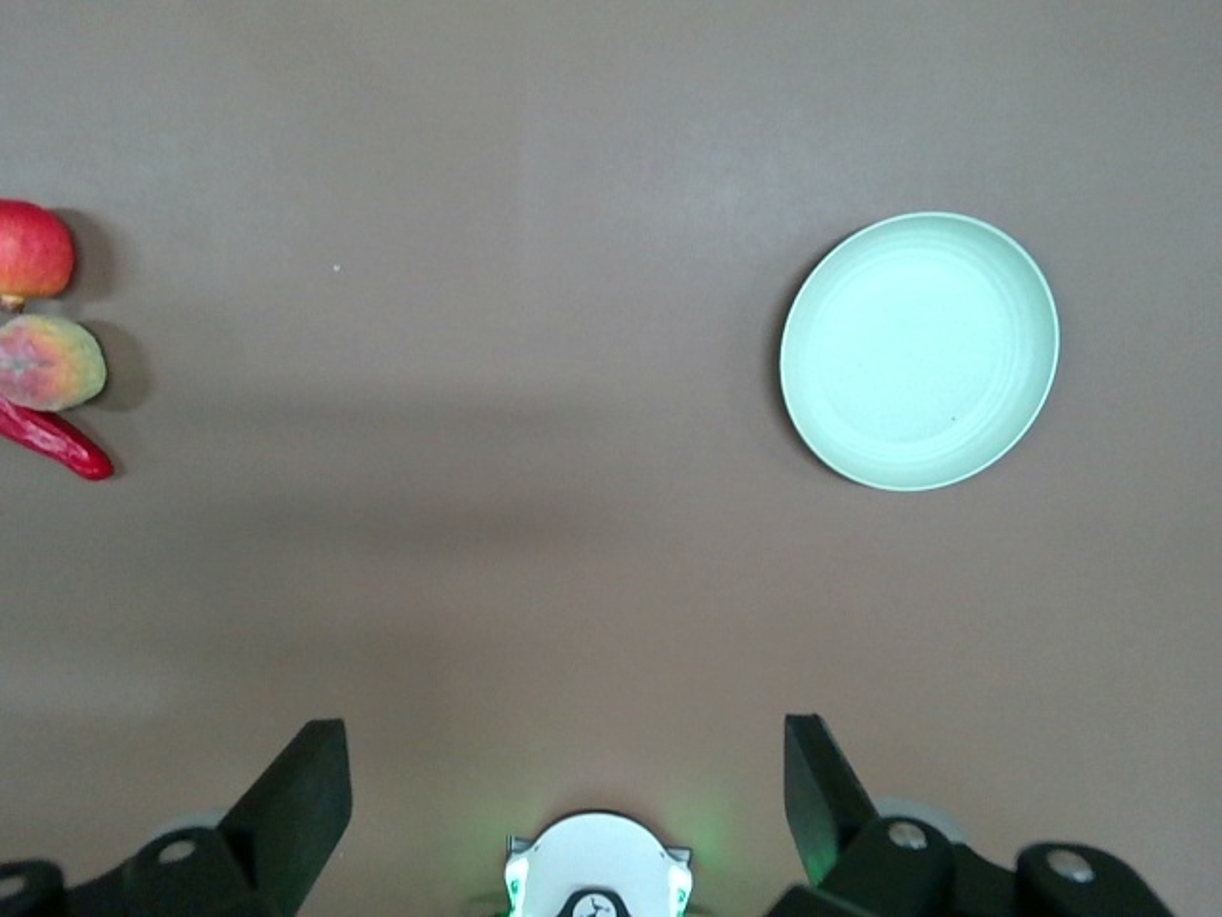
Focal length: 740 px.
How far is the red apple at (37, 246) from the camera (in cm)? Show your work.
Physical span ≈ 6.9 cm
Edge pixels: (37, 205), (37, 295)
Span in the image = 295 − 205 = 90 px
Depth = focal length × physical span / span in the image = 740 × 6.9 / 90 = 56.7 cm
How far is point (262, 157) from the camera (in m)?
0.598
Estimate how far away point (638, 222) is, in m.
0.601
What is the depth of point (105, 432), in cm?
65.7
